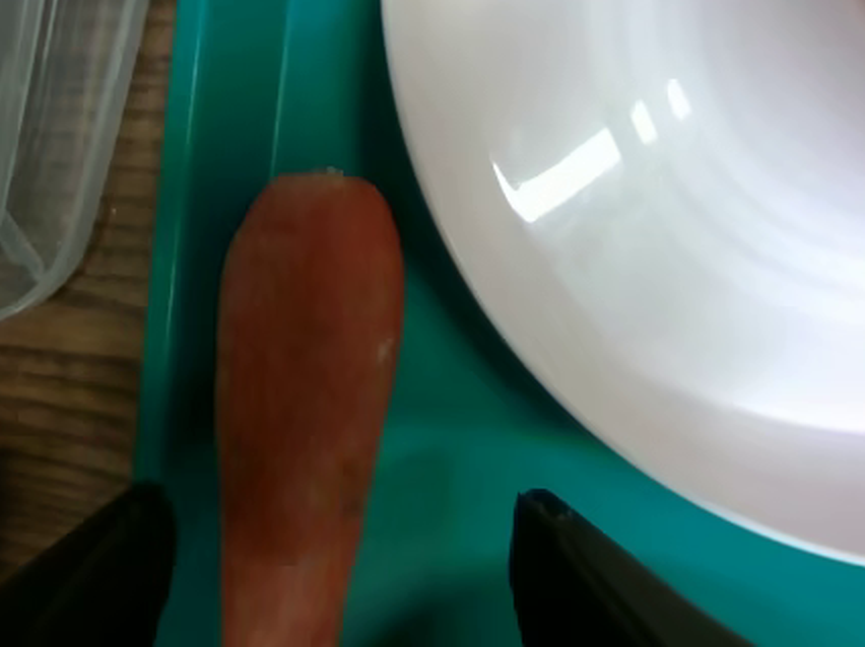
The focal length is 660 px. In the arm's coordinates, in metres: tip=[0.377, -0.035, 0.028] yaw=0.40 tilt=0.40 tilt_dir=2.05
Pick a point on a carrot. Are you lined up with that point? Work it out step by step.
Carrot: at (309, 325)
Spot straight below the gripper: (341, 496)
Offset right in the image ≈ -0.005 m
Offset up in the image ≈ 0.027 m
Image right, in the arm's axes = (cos(yaw), sin(yaw)) = (cos(0.40), sin(0.40)) = (0.921, 0.389)
Image up, in the arm's axes = (-sin(yaw), cos(yaw)) = (-0.389, 0.921)
Move = offset right × image right + offset up × image up = -0.005 × (0.921, 0.389) + 0.027 × (-0.389, 0.921) = (-0.015, 0.023) m
Target = tip + move = (0.377, -0.035) + (-0.015, 0.023) = (0.362, -0.012) m
Length of the move = √((-0.015)² + 0.023²) = 0.027 m
Lined up (within 0.02 m)? 0.027 ≥ 0.02, so no
